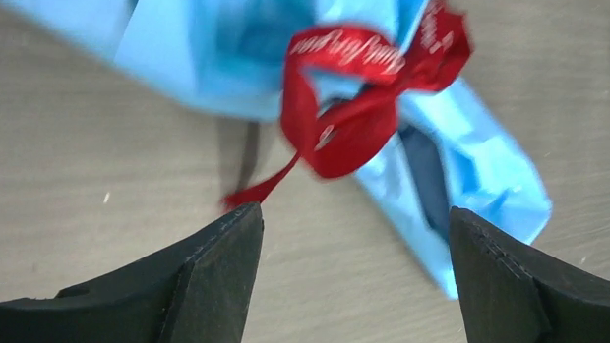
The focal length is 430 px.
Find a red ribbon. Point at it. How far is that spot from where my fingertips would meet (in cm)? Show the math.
Where the fingertips would meet: at (351, 211), depth: about 14.9 cm
Red ribbon: at (338, 138), depth: about 21.3 cm
Forward = object depth - fingertip depth = 21.3 - 14.9 = 6.4 cm
Right of the fingertips: about -0.8 cm
Down from the fingertips: about -2.9 cm
Total distance = sqrt(forward^2 + right^2 + down^2) = sqrt(6.4^2 + (-0.8)^2 + (-2.9)^2) = 7.1 cm
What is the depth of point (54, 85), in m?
0.21
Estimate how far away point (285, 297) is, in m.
0.30
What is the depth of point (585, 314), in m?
0.06
